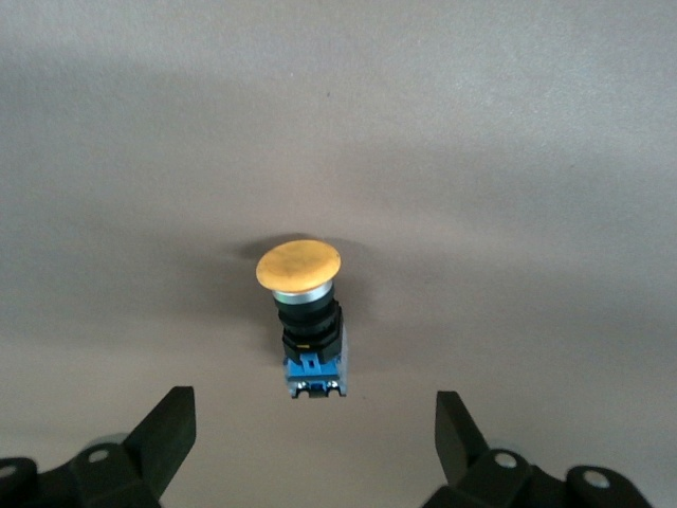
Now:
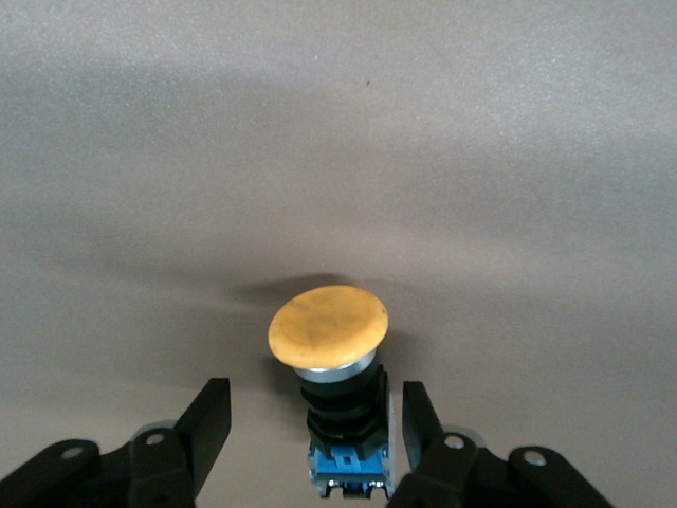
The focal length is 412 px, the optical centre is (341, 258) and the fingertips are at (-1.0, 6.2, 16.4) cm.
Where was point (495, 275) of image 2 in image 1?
[420, 236]
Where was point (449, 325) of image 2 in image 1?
[387, 273]
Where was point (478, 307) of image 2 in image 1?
[408, 260]
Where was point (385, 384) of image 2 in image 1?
[340, 314]
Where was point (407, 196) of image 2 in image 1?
[357, 176]
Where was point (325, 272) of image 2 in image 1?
[296, 232]
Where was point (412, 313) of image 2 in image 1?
[359, 263]
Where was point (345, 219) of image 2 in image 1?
[311, 192]
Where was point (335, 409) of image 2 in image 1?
[303, 325]
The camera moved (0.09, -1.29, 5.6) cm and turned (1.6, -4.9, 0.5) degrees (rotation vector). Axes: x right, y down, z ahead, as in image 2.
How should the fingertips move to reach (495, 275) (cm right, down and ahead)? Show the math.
In image 1: (420, 236)
Lens distortion: small
Without the rotation = (420, 236) rotated by (-1.6, 4.9, -0.5) degrees = (457, 246)
Disparity in x = 457 − 495 = -38 px
Pixels from centre = 457 − 341 = 116 px
Depth = (focal length × move right − pixels from centre × move ahead) / disparity = (412 × 0.09 − 116 × 5.6) / (-38) = (37.08 − 649.6) / (-38) = -612.52 / (-38) = 16.1 cm
Right of the camera = (x − centre x) × depth / focal length = (495 − 341) × 16.1 / 412 = 6.0 cm
Down from the camera = (y − centre y) × depth / focal length = (275 − 258) × 16.1 / 412 = 0.7 cm
From the fingertips = (right, down, depth) − fingertips = (6.0, 0.7, 16.1) − (-1.0, 6.2, 16.4) = (7.0, -5.5, -0.3) cm
Is that point where the fingertips would close? no
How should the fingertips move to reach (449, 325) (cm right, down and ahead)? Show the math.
In image 1: (387, 273)
Lens distortion: small
Without the rotation = (387, 273) rotated by (-1.6, 4.9, -0.5) degrees = (423, 284)
Disparity in y = 284 − 325 = -41 px
Pixels from centre = 284 − 258 = 26 px
Depth = (focal length × move down − pixels from centre × move ahead) / disparity = (412 × (-1.29) − 26 × 5.6) / (-41) = (-531.48 − 145.6) / (-41) = -677.08 / (-41) = 16.5 cm
Right of the camera = (x − centre x) × depth / focal length = (449 − 341) × 16.5 / 412 = 4.3 cm
Down from the camera = (y − centre y) × depth / focal length = (325 − 258) × 16.5 / 412 = 2.7 cm
From the fingertips = (right, down, depth) − fingertips = (4.3, 2.7, 16.5) − (-1.0, 6.2, 16.4) = (5.3, -3.5, 0.1) cm
Is that point where the fingertips would close? no
